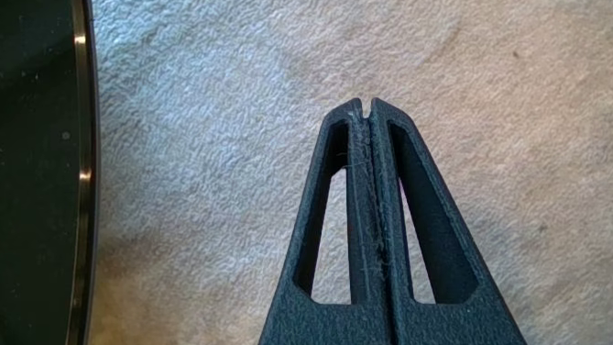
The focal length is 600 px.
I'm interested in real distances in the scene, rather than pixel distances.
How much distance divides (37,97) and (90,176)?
33mm

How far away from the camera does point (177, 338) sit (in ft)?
2.108

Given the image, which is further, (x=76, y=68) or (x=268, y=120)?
(x=268, y=120)

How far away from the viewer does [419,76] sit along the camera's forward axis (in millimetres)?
648

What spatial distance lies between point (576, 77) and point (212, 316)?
0.473 m

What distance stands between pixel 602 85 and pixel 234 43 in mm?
407

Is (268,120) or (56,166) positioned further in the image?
(268,120)

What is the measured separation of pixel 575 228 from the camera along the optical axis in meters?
0.646

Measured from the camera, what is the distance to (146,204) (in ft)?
2.112

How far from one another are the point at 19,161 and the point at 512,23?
572mm

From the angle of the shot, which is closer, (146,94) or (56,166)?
(56,166)

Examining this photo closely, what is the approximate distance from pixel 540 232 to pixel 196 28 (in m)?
0.433

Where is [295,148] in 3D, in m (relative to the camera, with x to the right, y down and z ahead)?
(-0.012, -0.026, 0.645)

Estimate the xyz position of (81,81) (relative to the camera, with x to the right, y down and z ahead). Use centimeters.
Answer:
(-7.8, -3.1, 20.6)

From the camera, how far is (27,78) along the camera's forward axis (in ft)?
0.680

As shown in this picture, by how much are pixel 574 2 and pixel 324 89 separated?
0.295m

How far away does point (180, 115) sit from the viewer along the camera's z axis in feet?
2.117

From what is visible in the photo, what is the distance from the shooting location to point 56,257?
0.677 ft

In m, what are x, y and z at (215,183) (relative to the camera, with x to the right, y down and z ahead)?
(-0.098, 0.012, 0.644)

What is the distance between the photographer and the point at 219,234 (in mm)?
644

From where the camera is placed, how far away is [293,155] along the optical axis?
25.39 inches
